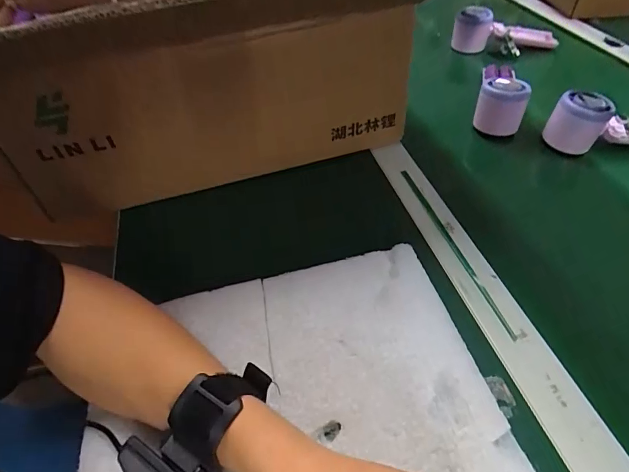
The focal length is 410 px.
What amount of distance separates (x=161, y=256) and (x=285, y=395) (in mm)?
303

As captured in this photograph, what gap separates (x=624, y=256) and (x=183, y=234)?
0.655 meters

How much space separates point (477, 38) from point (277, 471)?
73.2cm

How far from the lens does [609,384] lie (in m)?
0.693

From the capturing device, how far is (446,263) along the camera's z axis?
38.3cm

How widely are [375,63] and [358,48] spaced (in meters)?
0.055

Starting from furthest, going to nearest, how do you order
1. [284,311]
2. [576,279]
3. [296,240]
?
[576,279] → [296,240] → [284,311]

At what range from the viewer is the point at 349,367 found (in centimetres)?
30.5

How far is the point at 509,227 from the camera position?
62.8 cm

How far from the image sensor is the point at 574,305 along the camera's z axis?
2.225ft

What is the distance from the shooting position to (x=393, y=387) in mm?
294

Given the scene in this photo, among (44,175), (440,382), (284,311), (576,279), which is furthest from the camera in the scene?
(576,279)

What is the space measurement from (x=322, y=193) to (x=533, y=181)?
0.316 metres

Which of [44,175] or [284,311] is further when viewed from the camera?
[44,175]

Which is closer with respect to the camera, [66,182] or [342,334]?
[342,334]

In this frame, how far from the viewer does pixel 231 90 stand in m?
0.398

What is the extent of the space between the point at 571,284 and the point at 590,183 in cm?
18.1

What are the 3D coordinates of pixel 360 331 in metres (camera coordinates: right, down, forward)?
(0.036, 0.076, 0.324)

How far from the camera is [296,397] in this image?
0.959ft

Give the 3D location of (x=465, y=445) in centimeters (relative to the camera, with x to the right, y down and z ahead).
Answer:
(9.8, 13.7, 26.5)

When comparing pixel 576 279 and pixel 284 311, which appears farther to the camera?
pixel 576 279

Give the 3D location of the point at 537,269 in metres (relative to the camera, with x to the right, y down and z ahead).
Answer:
(0.361, 0.054, 0.662)

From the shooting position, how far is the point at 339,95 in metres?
0.465
